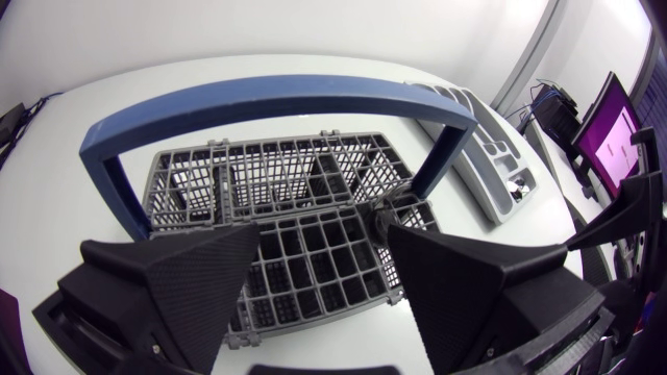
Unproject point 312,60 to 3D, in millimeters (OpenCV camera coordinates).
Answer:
(-30, -282, 566)

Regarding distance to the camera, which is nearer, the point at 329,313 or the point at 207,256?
the point at 207,256

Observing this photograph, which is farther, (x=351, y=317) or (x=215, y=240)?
(x=351, y=317)

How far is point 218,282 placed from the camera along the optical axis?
0.07 metres

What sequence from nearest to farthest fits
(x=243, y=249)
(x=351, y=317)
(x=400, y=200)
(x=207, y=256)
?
1. (x=207, y=256)
2. (x=243, y=249)
3. (x=400, y=200)
4. (x=351, y=317)

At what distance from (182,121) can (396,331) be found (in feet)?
0.93

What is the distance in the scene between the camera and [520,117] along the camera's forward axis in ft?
3.53

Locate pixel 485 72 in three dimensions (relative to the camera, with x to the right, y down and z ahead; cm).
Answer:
(76.8, -46.4, 86.2)

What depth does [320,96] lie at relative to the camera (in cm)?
7.8

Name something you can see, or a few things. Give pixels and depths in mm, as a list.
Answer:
- basket grid [301,260]: 143 mm
- organizer [486,172]: 402 mm

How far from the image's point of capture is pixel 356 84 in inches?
3.44

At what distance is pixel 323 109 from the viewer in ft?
0.27

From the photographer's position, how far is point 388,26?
599 millimetres

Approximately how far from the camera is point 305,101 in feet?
0.26

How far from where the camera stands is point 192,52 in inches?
19.01

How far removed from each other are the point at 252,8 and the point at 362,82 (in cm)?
53.8

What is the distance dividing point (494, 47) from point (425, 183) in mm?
1052

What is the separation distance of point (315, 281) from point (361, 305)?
3.2cm
